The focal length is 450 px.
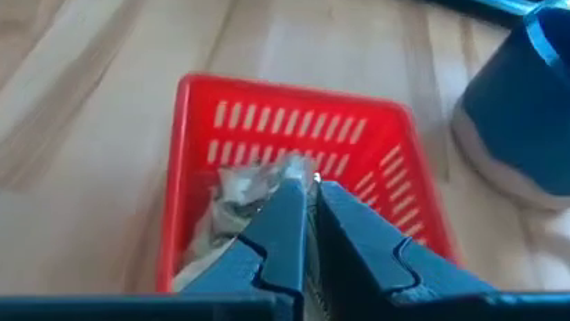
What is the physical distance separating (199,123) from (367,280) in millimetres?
153

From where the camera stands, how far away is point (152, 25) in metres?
0.292

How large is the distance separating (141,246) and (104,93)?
3.75 inches

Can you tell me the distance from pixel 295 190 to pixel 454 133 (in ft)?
0.766

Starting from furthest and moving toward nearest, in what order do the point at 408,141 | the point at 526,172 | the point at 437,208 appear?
the point at 526,172
the point at 408,141
the point at 437,208

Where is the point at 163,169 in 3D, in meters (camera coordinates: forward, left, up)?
(0.232, 0.062, -0.004)

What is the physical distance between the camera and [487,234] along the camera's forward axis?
0.266m

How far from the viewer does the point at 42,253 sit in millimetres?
192

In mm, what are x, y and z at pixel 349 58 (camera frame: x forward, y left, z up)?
(328, -47, 75)

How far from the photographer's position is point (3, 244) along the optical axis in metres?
0.190

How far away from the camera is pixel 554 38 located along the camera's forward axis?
284 millimetres

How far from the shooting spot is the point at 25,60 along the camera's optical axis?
24.8 cm

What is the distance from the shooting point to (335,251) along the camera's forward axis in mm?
86

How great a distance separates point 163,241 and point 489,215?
0.204 metres

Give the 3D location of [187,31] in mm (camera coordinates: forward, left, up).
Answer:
(298, 66, 87)

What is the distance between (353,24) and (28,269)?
0.915ft

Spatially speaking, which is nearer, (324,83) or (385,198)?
(385,198)

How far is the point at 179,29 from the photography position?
0.974 ft

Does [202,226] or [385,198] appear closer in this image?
[202,226]

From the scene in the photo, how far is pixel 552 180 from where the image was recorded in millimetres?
261

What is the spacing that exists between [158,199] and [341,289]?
156 mm

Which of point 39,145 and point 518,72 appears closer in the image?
point 39,145

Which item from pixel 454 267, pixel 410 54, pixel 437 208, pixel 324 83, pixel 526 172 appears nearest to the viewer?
pixel 454 267
